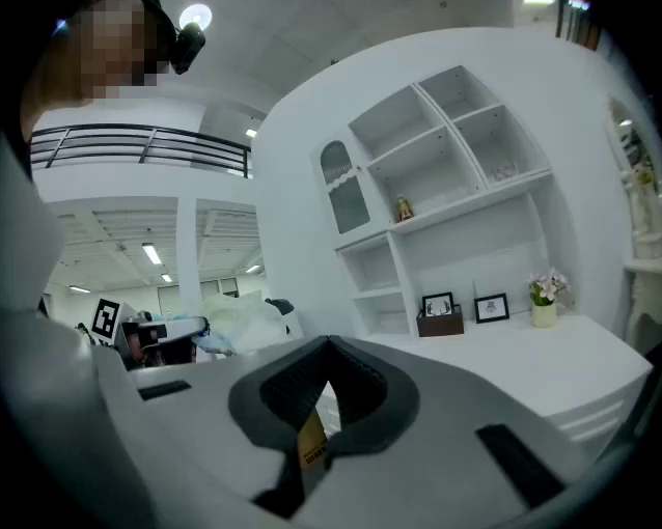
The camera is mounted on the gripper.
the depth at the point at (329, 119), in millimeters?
It's 1036 millimeters away.
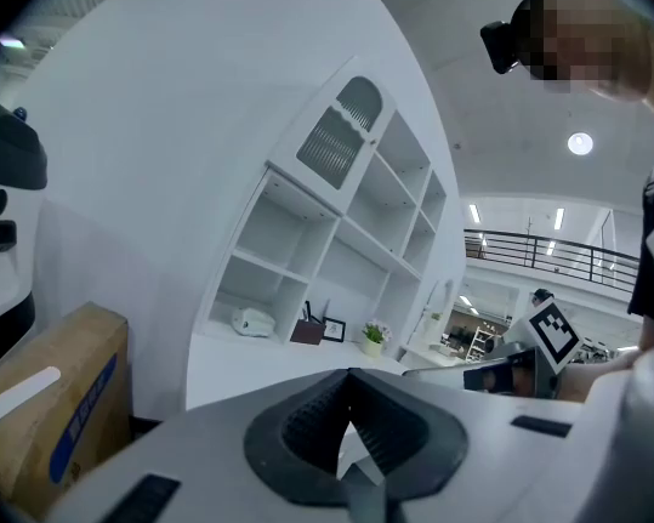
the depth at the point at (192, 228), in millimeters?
It's 590 millimeters away.
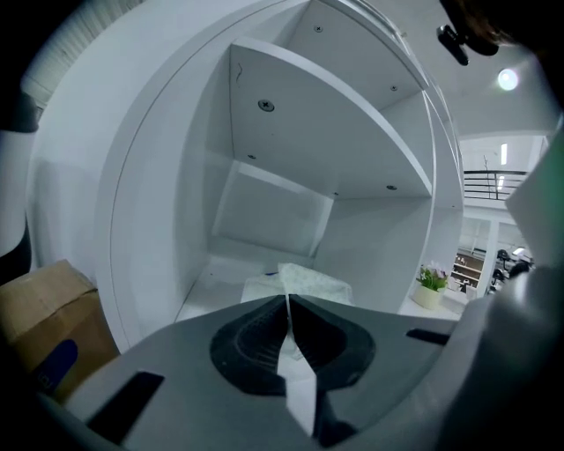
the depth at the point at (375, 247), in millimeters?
It's 191 millimeters away.
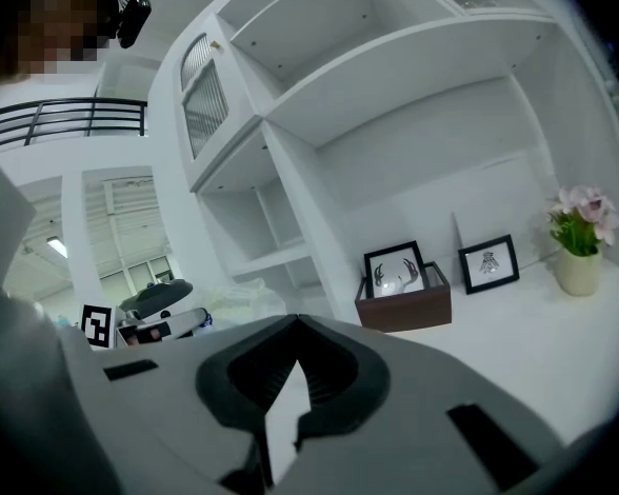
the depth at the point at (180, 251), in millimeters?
It's 1144 millimeters away.
